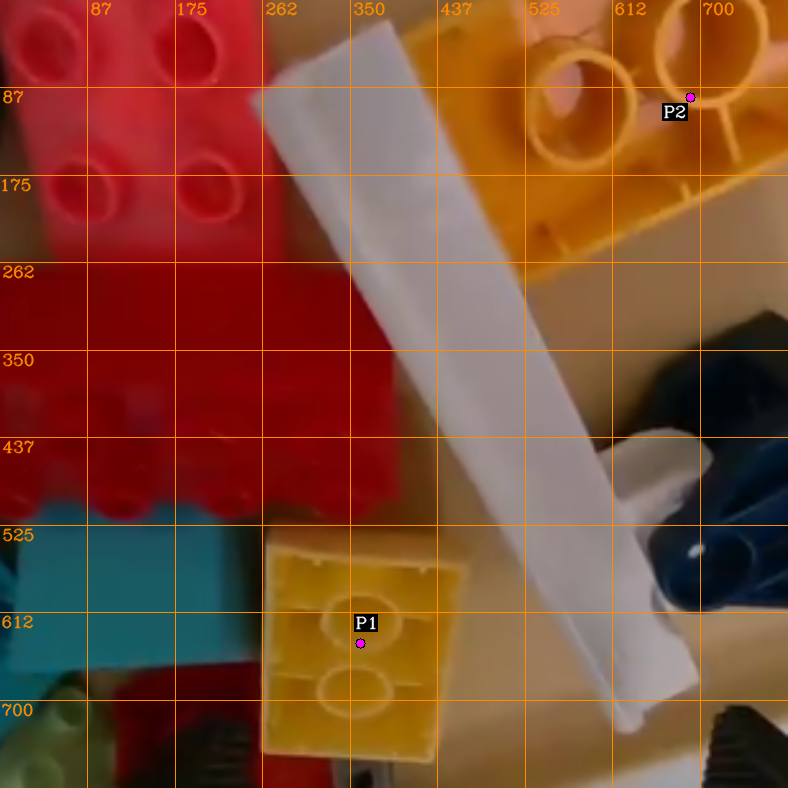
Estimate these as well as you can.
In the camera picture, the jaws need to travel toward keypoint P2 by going up.
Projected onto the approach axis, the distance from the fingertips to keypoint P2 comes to 1.4 in.
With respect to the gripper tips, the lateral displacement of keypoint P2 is 1.0 in to the right.
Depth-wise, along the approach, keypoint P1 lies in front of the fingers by 1.3 in.
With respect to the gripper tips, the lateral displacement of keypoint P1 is 0.8 in to the left.
